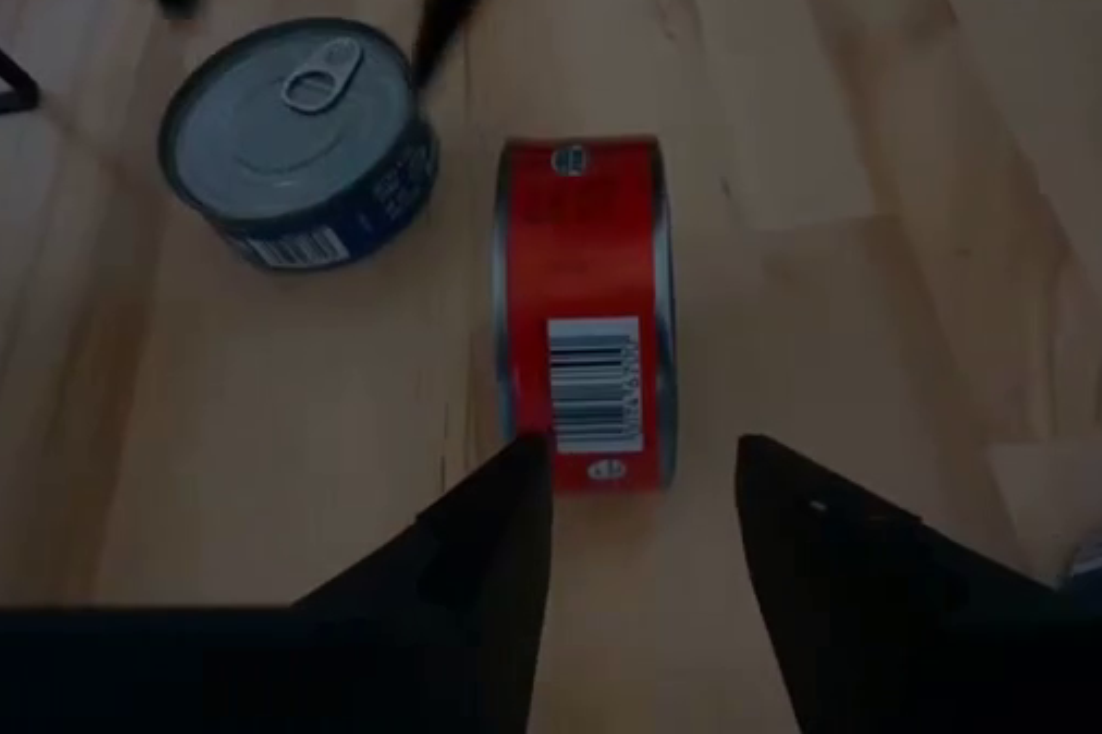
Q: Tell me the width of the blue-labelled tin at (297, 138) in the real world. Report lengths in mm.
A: 79 mm
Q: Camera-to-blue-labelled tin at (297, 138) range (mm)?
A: 221 mm
